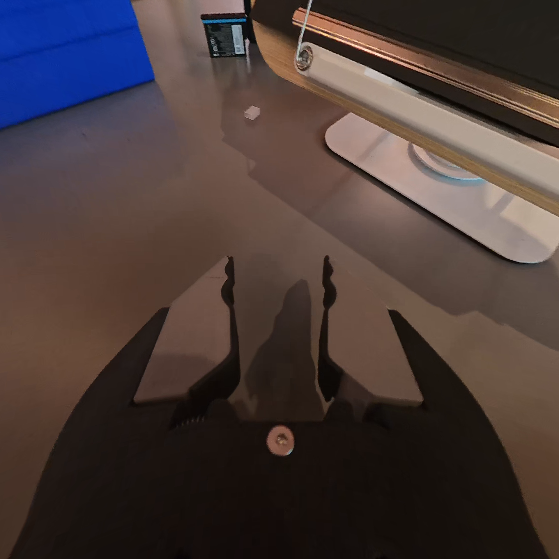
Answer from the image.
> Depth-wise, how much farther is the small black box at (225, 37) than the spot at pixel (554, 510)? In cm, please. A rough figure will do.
19 cm
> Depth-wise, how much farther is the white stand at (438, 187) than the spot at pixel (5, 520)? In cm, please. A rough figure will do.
9 cm
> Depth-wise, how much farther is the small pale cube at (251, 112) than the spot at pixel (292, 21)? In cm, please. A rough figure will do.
11 cm
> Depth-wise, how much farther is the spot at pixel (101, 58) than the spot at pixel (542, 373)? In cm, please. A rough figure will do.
11 cm
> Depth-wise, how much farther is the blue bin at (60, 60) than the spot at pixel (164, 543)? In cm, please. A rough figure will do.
21 cm
